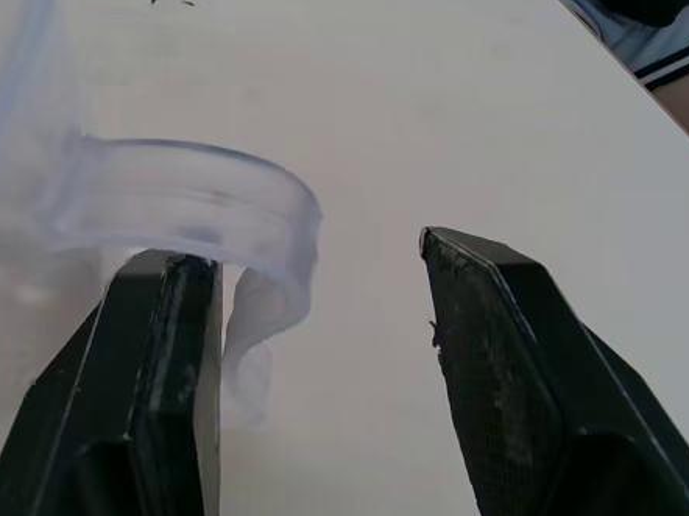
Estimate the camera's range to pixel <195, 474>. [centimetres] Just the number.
6.1

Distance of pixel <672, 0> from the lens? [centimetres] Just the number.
88.2

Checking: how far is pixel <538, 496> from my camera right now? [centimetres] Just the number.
6.4

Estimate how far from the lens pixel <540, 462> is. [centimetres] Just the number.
6.4

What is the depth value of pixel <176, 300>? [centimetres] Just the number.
6.8

